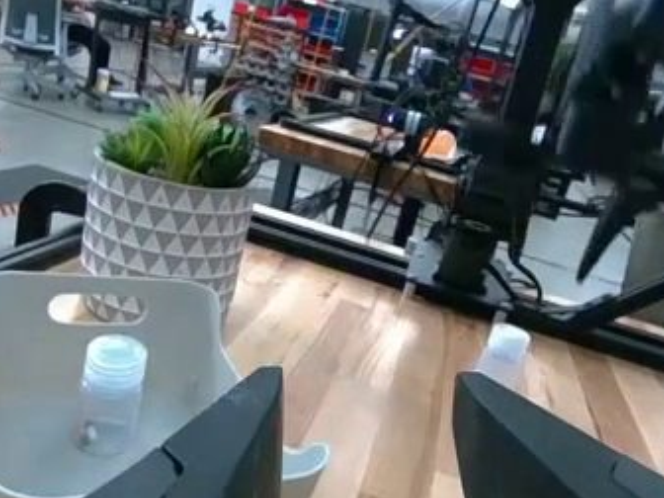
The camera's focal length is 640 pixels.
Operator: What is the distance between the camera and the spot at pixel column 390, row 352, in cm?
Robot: 59.8
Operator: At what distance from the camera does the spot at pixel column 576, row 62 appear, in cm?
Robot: 48.2
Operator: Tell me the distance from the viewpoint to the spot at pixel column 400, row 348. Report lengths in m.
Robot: 0.607
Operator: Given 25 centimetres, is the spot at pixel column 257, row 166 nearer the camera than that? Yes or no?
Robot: no
